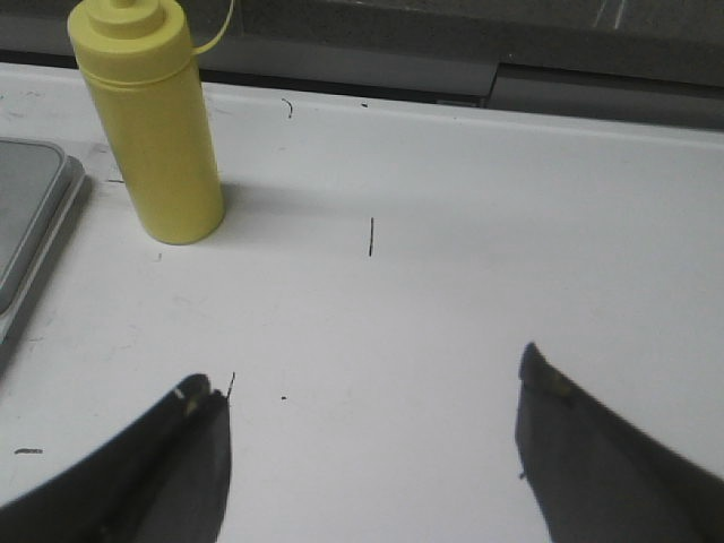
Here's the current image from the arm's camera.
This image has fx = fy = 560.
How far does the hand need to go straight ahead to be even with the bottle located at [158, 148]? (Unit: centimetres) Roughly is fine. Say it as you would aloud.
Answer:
Twenty-four centimetres.
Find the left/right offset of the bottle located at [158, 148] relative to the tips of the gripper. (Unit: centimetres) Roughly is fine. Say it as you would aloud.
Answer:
Twelve centimetres left.
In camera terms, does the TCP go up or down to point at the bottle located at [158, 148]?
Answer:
Up.
